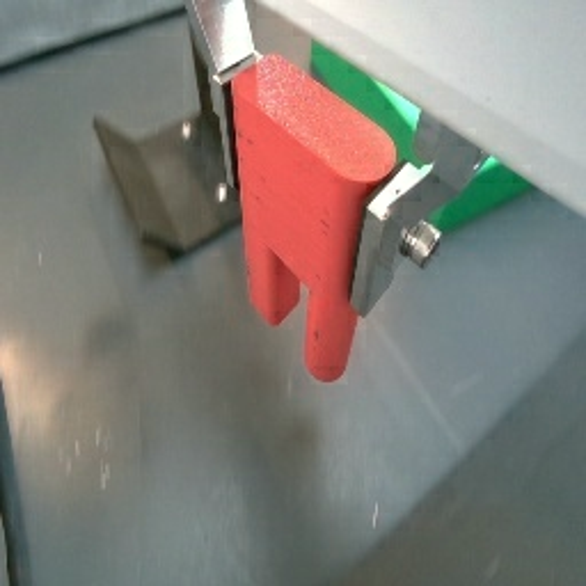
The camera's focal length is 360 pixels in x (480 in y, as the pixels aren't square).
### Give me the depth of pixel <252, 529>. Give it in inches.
Somewhere near 8.2 in.

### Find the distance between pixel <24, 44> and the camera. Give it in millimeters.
402 mm, roughly.

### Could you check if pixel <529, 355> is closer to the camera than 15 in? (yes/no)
Yes.

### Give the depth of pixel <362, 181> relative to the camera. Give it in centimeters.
Close to 10.5 cm.

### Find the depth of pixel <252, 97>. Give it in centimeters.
It's roughly 12.5 cm from the lens.

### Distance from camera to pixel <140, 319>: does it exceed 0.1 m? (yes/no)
Yes.

